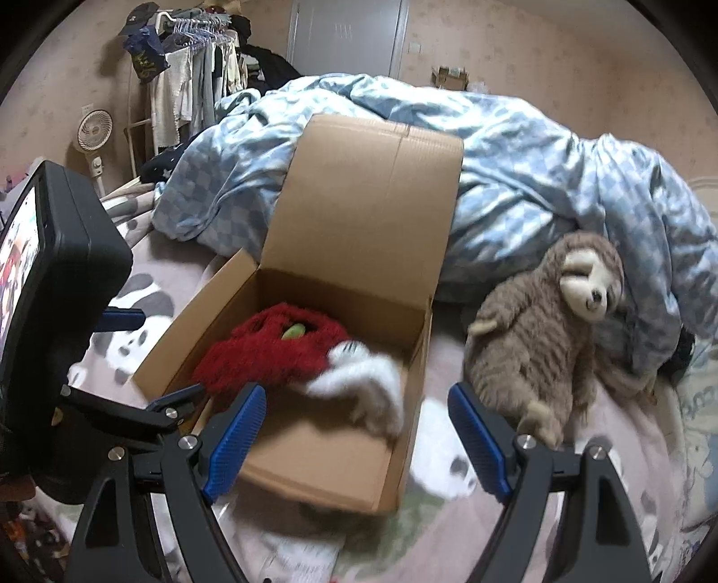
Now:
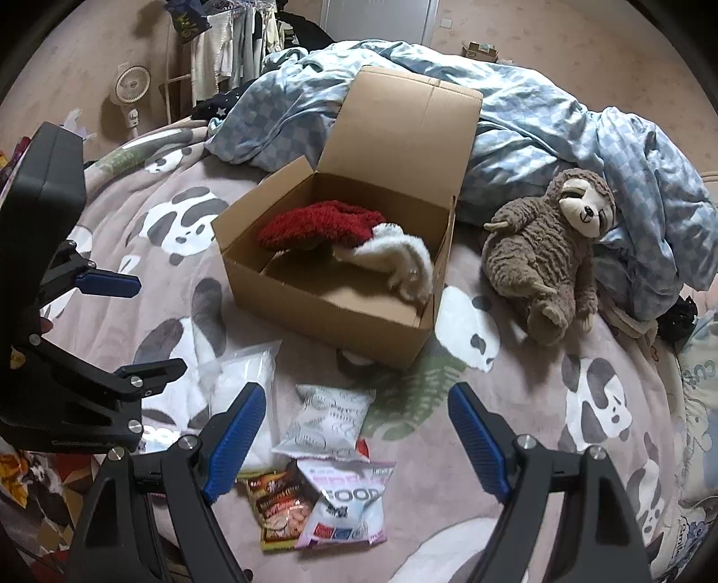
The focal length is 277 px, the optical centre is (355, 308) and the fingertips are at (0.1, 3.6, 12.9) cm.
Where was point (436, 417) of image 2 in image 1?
[410, 557]
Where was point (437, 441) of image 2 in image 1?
[412, 577]
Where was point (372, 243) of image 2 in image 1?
[328, 378]
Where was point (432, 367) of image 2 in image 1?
[405, 506]
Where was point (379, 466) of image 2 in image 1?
out of view
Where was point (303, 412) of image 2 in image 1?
[269, 567]
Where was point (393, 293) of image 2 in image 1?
[357, 425]
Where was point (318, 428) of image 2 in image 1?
out of view
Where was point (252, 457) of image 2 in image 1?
out of view
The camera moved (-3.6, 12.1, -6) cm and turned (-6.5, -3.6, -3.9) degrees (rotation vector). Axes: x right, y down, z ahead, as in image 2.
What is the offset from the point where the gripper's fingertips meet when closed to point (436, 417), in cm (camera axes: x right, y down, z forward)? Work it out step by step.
Same point in image 1: (410, 557)
Lens distortion: too large to triangulate
Estimated depth ≈ 28.7 cm
Right of the camera ≈ 9.1 cm
Down from the camera ≈ 12.4 cm
From the fingertips = (right, down, depth) − fingertips = (9.1, 12.4, 28.7) − (0.1, 3.6, 12.9) = (9.0, 8.8, 15.8) cm
Between the fingers? no
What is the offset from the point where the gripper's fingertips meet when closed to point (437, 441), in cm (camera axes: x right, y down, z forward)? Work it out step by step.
Same point in image 1: (412, 577)
Lens distortion: too large to triangulate
Estimated depth ≈ 27.4 cm
Right of the camera ≈ 9.2 cm
Down from the camera ≈ 14.9 cm
From the fingertips = (right, down, depth) − fingertips = (9.2, 14.9, 27.4) − (0.1, 3.6, 12.9) = (9.1, 11.3, 14.5) cm
Between the fingers? no
